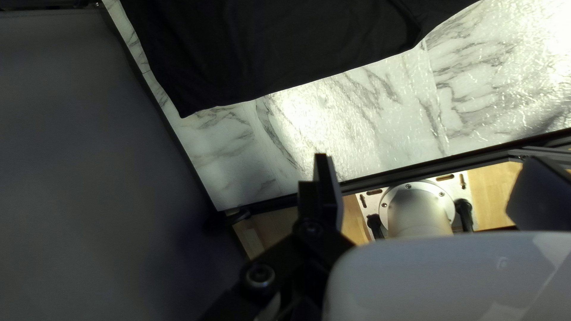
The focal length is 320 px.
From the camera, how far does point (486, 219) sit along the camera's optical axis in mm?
560

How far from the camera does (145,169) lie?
1.897ft

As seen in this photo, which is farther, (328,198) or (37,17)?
(37,17)

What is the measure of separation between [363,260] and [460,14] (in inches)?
18.78

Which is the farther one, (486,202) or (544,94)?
(486,202)

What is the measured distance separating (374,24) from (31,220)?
0.524 meters

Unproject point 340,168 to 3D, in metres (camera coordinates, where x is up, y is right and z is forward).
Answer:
(0.000, 0.096, 0.578)

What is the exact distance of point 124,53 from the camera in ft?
1.911

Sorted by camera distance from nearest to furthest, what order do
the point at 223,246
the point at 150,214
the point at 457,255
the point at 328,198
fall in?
the point at 457,255 < the point at 328,198 < the point at 150,214 < the point at 223,246

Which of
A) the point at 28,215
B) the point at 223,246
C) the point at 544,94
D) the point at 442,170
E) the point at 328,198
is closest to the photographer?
the point at 328,198

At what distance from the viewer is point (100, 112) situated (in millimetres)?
526

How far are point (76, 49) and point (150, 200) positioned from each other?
0.272m

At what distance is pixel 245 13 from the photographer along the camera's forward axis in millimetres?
496

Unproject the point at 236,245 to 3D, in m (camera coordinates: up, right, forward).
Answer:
(-0.180, -0.116, 0.743)

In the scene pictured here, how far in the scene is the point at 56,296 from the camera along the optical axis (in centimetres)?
40.4

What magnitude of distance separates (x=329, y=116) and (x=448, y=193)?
24.7 centimetres

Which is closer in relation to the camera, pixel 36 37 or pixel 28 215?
pixel 28 215

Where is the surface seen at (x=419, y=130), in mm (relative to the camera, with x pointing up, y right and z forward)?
(60, 213, 514)

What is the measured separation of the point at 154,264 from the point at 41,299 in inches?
6.81

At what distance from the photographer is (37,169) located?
0.420 m

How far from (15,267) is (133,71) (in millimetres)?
369

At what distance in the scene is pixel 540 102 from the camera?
17.89 inches

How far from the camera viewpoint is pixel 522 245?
0.245ft
